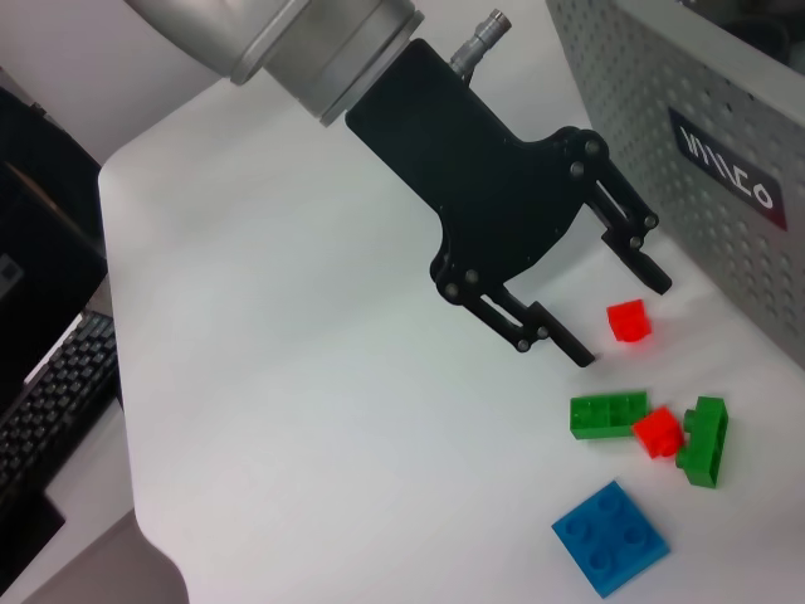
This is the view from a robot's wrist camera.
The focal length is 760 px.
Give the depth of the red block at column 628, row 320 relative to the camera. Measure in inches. Roughly 13.0in.
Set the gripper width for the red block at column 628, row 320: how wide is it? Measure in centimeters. Roughly 1.6cm.
